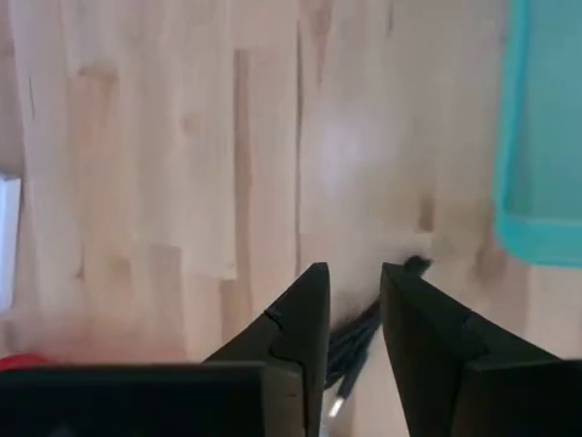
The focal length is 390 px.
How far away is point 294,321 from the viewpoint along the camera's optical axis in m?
0.071

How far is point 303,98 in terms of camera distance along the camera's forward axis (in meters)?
0.247

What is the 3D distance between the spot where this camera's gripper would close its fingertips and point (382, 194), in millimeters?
140

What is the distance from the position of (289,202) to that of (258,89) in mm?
75

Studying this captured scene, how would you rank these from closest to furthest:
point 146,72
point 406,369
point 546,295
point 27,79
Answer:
point 406,369
point 546,295
point 146,72
point 27,79

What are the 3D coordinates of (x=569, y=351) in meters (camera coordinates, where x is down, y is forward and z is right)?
(0.080, 0.221, 0.167)

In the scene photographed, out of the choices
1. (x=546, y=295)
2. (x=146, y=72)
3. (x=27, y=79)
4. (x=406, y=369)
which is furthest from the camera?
(x=27, y=79)

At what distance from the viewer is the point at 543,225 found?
0.215 metres

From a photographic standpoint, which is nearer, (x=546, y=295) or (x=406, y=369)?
(x=406, y=369)

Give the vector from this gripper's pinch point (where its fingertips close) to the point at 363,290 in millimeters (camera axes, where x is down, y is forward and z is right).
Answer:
(29, 146, 27)

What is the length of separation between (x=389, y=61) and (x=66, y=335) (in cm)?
33.2

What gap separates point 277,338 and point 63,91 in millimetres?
312

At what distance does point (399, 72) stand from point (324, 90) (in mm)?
47

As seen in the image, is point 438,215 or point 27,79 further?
point 27,79

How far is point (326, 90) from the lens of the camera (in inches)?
9.52

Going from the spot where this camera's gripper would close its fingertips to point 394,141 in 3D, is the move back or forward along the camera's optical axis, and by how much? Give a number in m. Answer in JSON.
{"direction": "forward", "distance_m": 0.124}

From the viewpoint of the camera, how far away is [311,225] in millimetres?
257

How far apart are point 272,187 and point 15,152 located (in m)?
0.221

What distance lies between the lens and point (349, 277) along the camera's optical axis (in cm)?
25.5

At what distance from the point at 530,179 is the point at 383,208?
3.36 inches

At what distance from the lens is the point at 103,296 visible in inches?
12.80

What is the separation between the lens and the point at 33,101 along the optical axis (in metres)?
0.314

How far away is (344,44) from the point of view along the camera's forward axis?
0.767 ft

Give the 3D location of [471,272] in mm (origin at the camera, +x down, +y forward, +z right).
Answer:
(33, 231, 110)

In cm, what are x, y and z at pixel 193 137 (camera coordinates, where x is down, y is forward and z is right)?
(-5.6, 27.8, -6.6)

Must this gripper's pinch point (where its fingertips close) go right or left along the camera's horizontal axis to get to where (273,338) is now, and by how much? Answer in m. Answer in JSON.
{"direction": "left", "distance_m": 0.023}
